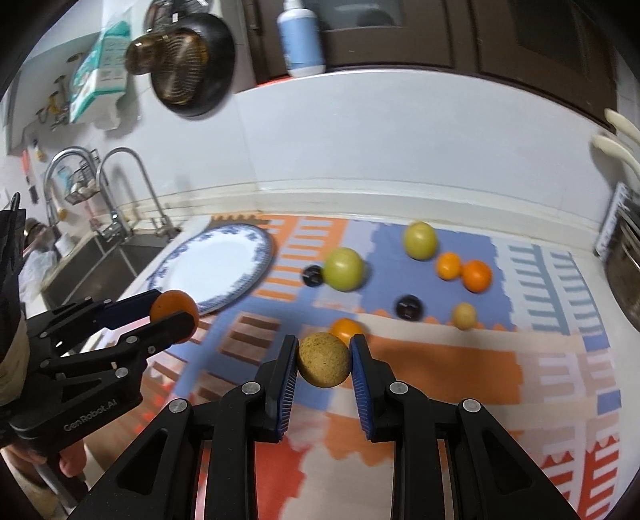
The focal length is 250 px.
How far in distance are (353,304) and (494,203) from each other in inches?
11.61

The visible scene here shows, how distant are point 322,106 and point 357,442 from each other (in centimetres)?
42.6

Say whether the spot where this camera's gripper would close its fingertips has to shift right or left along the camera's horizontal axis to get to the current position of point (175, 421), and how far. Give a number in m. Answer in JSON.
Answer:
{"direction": "left", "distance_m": 0.044}

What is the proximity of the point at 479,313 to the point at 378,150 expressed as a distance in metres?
0.278

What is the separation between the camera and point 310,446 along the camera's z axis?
0.166 metres

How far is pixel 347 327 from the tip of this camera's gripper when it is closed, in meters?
0.096

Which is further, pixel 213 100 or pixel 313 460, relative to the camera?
pixel 213 100

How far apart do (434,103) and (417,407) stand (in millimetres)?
373

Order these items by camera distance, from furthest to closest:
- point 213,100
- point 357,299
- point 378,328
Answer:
point 213,100, point 357,299, point 378,328

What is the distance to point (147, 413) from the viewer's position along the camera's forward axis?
18.8cm

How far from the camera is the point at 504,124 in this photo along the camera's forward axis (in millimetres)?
239

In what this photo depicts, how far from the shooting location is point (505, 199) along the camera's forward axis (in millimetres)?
316

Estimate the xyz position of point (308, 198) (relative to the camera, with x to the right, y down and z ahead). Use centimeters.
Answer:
(-2.8, -13.9, 42.9)

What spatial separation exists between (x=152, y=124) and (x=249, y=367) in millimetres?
586

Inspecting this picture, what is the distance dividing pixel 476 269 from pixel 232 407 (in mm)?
278

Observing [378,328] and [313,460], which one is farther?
[378,328]

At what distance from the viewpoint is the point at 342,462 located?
15.3 cm

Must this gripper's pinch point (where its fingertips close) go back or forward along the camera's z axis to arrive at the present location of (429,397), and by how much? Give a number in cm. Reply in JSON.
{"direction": "forward", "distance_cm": 5.4}

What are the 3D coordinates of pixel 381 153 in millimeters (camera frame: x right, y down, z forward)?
(90, -193, 347)

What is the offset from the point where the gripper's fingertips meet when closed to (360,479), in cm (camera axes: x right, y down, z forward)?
(2.7, 12.0, 1.1)

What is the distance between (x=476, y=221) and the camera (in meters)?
0.350

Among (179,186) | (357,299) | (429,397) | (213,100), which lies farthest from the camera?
(179,186)

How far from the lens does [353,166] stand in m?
0.378

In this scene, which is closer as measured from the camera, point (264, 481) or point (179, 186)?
point (264, 481)

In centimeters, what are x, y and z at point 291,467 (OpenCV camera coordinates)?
(-2.7, 15.5, 15.3)

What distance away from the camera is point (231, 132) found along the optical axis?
386mm

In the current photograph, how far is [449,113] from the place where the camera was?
266 millimetres
